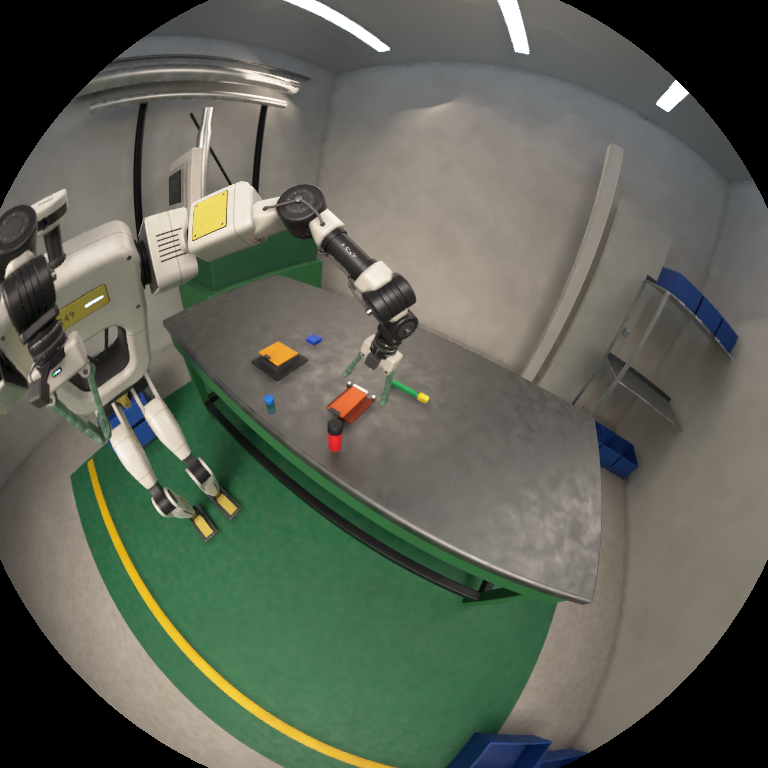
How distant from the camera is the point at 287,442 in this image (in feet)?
2.176

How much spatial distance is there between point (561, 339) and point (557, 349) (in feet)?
0.417

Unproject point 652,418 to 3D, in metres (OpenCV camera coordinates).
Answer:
(2.718, 0.349, 1.523)

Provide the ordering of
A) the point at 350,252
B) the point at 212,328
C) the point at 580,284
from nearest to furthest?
the point at 350,252 → the point at 212,328 → the point at 580,284

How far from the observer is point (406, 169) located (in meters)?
2.108

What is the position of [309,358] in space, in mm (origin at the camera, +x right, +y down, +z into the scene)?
(-286, -98, 947)

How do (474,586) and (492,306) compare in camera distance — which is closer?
(474,586)

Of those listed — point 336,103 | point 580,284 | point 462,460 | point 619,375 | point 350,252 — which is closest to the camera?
point 350,252

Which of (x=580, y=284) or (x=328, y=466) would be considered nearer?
(x=328, y=466)

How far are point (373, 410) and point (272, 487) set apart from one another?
0.954 m

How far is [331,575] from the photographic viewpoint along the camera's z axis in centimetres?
100.2

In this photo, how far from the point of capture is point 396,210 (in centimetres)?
246.0

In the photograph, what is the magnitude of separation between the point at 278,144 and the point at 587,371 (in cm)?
423.0

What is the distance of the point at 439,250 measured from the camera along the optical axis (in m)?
2.495

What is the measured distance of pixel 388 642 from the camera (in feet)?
2.499

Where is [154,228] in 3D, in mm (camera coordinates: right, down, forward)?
(-501, -339, 316)

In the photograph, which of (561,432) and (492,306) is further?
(492,306)

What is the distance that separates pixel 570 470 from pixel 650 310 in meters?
2.396

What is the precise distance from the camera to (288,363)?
0.872 meters

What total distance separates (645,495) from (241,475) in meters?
3.169

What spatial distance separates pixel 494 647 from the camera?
0.720 m

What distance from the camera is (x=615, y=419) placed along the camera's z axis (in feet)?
7.219

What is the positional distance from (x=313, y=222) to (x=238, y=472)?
1.456 meters
